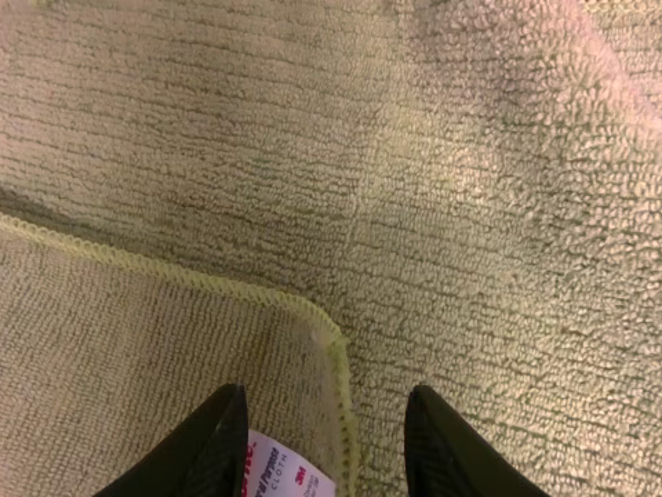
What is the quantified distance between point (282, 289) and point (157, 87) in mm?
79

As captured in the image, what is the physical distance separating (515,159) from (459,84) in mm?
26

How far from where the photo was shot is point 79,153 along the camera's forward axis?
0.14m

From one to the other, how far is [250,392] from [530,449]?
0.235 ft

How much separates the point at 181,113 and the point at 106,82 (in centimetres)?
3.0

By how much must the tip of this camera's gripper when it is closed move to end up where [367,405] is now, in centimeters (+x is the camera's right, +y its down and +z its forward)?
(1.2, 0.7, 2.1)

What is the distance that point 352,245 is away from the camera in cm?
12.6

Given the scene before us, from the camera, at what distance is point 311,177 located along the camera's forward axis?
0.431 ft

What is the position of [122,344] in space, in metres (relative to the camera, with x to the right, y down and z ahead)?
(-0.058, 0.027, 0.123)

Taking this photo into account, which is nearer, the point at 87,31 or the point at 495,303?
the point at 495,303

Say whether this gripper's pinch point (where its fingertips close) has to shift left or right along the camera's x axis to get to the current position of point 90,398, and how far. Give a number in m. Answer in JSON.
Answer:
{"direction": "left", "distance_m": 0.064}

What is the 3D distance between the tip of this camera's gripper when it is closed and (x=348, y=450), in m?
0.02

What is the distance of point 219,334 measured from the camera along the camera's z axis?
0.393ft

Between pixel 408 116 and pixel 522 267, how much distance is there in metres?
0.05

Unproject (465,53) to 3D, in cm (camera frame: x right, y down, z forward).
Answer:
(3.7, -5.4, 12.4)

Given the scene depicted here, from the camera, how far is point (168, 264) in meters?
0.13

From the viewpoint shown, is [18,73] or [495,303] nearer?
[495,303]

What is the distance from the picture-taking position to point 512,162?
122 mm

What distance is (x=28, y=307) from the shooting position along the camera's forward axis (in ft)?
0.42

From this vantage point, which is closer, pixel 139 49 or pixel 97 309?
pixel 97 309

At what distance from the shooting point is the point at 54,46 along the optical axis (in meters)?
0.15

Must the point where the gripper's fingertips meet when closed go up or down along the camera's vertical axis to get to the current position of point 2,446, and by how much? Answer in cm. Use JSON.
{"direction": "down", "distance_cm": 2.0}

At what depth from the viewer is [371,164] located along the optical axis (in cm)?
13.0

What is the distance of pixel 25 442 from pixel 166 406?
41 mm

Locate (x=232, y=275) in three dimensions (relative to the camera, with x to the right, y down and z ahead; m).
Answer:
(-0.028, 0.008, 0.127)
